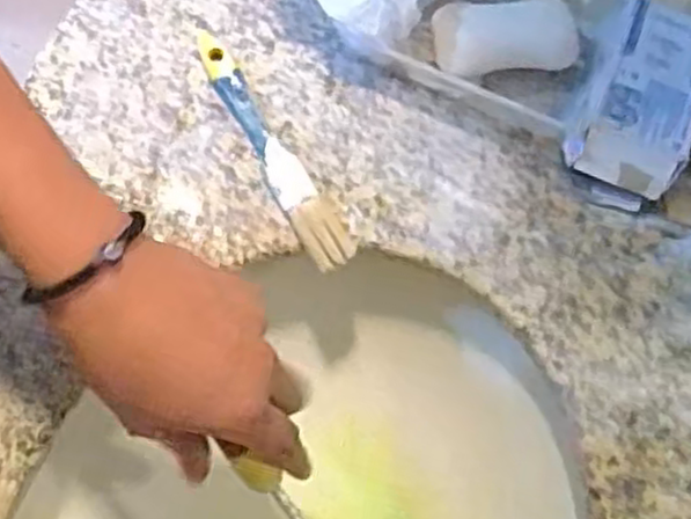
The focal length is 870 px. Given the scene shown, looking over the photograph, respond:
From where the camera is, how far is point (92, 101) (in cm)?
53.7

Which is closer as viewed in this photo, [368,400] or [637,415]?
[637,415]

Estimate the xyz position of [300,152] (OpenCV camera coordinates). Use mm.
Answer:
(-29, -68, 541)

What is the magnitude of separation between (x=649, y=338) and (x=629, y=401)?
4.1 cm

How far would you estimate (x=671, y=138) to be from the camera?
53.5 cm

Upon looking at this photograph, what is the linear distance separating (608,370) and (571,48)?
200mm

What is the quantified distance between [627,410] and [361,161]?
0.706ft

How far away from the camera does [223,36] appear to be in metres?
0.56

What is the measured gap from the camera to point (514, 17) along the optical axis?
55.0cm

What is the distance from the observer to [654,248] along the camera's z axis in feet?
1.81

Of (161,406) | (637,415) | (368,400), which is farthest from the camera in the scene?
(368,400)

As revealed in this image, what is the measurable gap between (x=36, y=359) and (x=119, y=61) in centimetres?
19.7

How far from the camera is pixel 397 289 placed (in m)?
0.58

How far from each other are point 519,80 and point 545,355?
17.9 centimetres

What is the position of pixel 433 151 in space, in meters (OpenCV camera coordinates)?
(0.055, -0.069, 0.554)

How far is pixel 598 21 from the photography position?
0.57 metres

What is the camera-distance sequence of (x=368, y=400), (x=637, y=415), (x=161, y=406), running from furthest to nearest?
(x=368, y=400) → (x=637, y=415) → (x=161, y=406)

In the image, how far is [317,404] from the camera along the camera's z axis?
2.040 feet

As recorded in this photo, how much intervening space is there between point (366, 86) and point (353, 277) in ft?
0.42

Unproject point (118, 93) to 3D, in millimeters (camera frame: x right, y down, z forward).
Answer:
(-145, -106, 539)

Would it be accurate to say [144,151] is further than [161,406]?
Yes

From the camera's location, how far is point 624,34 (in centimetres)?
57.3

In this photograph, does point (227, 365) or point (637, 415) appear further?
point (637, 415)
